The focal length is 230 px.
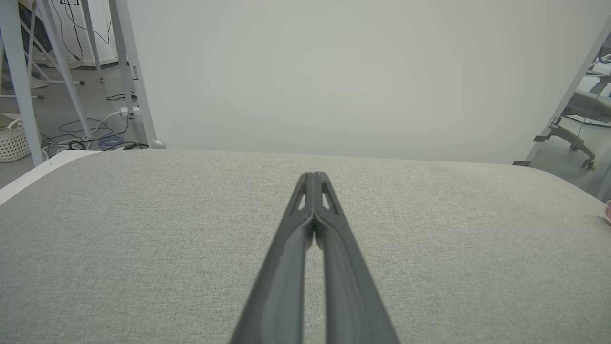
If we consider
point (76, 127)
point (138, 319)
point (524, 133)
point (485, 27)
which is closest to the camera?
point (138, 319)

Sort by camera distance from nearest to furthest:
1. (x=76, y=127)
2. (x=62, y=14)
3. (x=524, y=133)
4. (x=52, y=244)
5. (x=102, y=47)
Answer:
1. (x=52, y=244)
2. (x=524, y=133)
3. (x=76, y=127)
4. (x=62, y=14)
5. (x=102, y=47)

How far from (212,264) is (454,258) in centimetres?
27.2

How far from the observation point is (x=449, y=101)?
0.641m

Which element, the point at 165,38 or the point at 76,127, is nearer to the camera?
the point at 165,38

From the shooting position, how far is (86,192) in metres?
0.315

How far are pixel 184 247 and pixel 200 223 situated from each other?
37 mm

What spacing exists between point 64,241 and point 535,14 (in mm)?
978

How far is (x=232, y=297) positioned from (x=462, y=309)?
220 millimetres

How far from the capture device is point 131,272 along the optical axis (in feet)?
0.721

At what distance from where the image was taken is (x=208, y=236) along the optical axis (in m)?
0.264

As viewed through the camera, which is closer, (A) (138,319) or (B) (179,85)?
(A) (138,319)

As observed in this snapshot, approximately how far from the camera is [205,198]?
1.048 ft

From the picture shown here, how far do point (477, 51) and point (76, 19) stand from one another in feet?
9.737

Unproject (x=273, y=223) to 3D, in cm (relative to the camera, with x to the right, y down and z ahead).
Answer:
(-3.9, 7.5, 28.9)

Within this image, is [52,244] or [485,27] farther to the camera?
[485,27]

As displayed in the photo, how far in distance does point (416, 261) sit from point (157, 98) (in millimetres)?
719

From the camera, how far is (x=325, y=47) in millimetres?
572

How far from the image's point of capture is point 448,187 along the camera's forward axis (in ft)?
1.323

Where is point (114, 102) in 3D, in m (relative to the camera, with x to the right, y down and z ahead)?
(-1.394, -0.452, 1.663)

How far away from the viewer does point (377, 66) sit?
1.949 feet

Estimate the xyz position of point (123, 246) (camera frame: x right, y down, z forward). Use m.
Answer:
(-0.194, 0.090, 0.243)

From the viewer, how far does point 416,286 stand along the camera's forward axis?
0.234m
